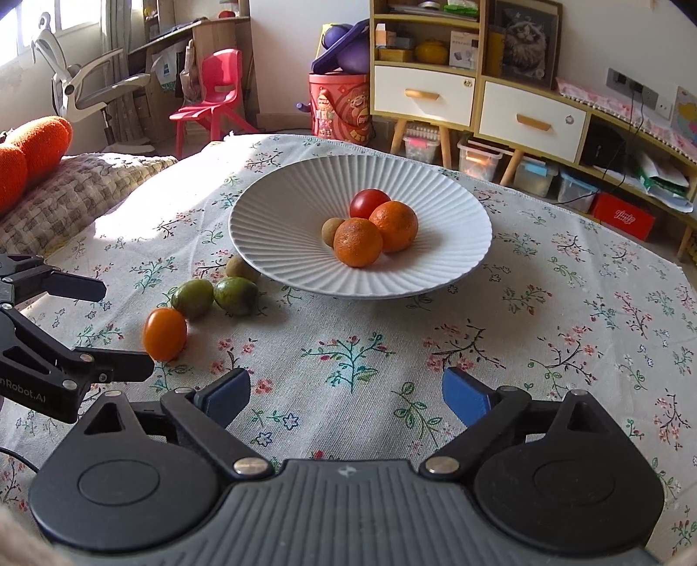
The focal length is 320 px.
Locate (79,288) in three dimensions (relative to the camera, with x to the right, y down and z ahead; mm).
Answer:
(-207, -5, 188)

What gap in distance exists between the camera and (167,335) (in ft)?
0.617

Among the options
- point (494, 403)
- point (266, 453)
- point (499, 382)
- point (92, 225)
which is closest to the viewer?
point (494, 403)

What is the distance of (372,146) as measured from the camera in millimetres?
1257

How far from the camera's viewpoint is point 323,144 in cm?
42.9

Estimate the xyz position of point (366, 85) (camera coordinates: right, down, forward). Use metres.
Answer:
(0.077, -0.817, 1.072)

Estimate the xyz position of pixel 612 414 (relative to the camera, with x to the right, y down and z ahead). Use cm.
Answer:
(18.5, 8.3, 15.7)

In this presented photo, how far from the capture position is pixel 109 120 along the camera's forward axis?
1253 millimetres

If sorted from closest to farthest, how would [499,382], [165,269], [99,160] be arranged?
1. [499,382]
2. [165,269]
3. [99,160]

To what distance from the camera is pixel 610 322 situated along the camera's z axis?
215mm

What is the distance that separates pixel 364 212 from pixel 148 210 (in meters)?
0.267

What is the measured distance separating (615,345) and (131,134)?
2.344 m

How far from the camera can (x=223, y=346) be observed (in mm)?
207

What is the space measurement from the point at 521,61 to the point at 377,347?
1.306m

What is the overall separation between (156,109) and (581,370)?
223.9 cm

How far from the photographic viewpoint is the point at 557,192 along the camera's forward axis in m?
1.016

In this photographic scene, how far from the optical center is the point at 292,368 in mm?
195

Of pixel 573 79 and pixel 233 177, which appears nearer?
pixel 233 177

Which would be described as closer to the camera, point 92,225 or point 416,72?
point 92,225

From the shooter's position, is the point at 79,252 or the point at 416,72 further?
the point at 416,72

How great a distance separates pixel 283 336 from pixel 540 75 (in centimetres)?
134.0

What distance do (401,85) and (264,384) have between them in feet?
3.704

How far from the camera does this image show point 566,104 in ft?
2.382
